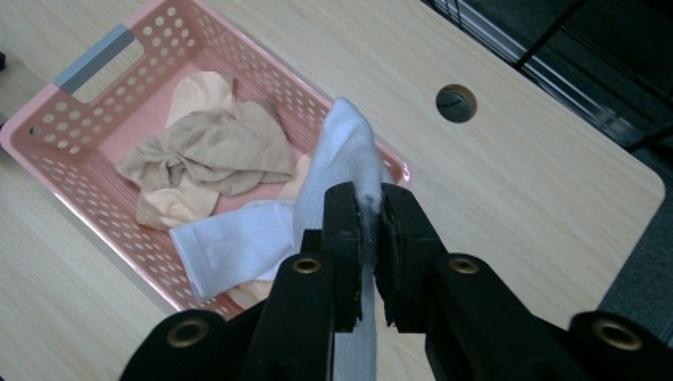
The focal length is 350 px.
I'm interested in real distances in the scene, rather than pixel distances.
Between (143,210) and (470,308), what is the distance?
366 millimetres

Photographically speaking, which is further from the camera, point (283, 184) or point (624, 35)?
point (624, 35)

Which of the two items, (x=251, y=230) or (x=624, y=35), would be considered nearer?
(x=251, y=230)

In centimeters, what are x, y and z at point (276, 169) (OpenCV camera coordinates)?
(-6.0, -2.2, 35.4)

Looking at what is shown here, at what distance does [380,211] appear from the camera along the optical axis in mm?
96

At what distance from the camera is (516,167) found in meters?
0.391

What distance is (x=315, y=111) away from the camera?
0.335 meters

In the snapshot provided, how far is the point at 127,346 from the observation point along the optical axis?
33.3 cm

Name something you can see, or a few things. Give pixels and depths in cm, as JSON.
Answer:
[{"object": "white sock", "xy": [230, 242], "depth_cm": 32.6}, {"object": "pink perforated basket", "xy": [183, 19], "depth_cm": 35.1}, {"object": "tan sock", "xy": [210, 150], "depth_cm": 34.8}]

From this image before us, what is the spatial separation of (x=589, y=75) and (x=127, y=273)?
1393mm

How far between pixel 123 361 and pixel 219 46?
13.07 inches

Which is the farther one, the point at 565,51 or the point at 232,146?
the point at 565,51

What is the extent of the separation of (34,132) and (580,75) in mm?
1399

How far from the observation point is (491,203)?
0.381 meters

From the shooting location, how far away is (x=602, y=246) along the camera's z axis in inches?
14.82

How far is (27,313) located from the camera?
13.22 inches

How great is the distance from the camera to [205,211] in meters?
0.354

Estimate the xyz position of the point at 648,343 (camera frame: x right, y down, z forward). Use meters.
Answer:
(0.049, 0.024, 0.054)
